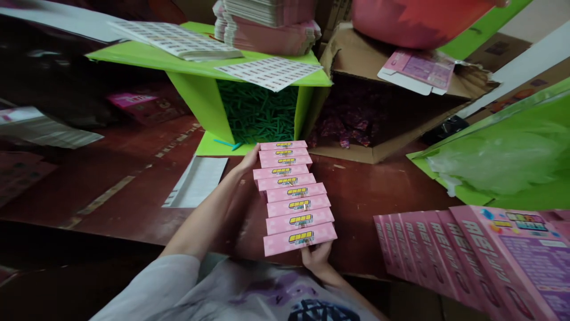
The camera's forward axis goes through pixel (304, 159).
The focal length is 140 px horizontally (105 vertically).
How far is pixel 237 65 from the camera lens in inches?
12.39

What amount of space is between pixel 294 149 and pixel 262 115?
0.393 meters

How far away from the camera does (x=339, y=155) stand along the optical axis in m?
0.639

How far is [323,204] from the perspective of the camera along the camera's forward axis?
0.303 metres

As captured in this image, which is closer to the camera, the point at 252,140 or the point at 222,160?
the point at 222,160

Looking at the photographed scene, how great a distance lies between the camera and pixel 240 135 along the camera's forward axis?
24.20 inches

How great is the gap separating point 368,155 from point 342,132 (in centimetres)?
19.0

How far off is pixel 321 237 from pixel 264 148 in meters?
0.298

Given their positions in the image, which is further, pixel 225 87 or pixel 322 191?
pixel 225 87

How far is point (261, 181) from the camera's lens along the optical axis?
1.043ft

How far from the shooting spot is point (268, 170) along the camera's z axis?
0.340m

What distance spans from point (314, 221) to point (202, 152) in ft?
1.724

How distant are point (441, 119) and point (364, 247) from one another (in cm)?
54.6

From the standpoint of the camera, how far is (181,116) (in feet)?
2.143

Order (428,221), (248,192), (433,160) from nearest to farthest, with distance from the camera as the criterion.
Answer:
(428,221) → (248,192) → (433,160)

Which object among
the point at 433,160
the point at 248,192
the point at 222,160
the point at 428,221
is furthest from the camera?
the point at 433,160

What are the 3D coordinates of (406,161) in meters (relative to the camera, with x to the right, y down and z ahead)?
(0.509, 0.010, 0.705)

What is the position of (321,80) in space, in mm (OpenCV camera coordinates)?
(39, -235, 318)

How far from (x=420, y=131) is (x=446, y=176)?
0.425 metres

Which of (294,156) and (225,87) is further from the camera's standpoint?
(225,87)

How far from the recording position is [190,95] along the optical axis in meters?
0.421

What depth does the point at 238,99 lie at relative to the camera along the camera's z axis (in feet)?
2.013

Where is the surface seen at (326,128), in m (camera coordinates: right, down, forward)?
(0.106, -0.196, 0.673)
